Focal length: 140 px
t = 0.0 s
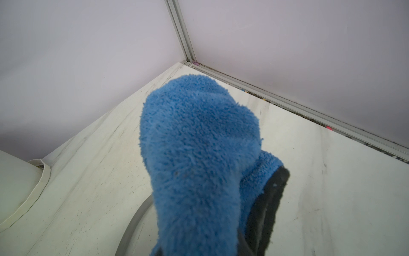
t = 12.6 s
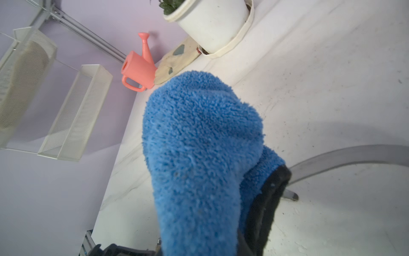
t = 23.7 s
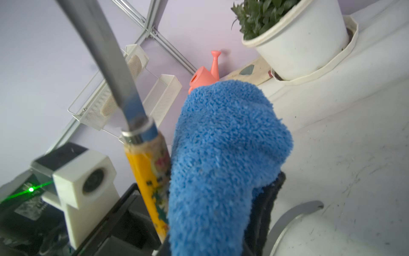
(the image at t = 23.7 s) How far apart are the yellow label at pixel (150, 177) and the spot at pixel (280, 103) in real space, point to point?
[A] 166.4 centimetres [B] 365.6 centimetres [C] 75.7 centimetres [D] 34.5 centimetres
[D]
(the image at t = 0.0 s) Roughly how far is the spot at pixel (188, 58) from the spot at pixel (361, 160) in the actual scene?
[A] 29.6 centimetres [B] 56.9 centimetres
[B]
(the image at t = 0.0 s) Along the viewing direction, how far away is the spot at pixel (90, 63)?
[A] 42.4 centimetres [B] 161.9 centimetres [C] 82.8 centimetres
[A]
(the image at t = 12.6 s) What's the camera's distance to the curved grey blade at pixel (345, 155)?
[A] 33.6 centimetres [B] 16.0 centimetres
[B]
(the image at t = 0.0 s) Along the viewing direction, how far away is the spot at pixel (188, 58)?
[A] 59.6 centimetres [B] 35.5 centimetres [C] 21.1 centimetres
[A]
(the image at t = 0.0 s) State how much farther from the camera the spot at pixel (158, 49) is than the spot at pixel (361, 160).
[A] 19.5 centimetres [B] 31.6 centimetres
[B]
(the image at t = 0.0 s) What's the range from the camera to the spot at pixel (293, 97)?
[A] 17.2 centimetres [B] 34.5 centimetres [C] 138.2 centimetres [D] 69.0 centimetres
[B]
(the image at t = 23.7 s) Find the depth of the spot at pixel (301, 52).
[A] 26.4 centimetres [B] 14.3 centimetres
[A]
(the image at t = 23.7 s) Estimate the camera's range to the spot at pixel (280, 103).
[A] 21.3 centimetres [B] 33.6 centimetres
[B]
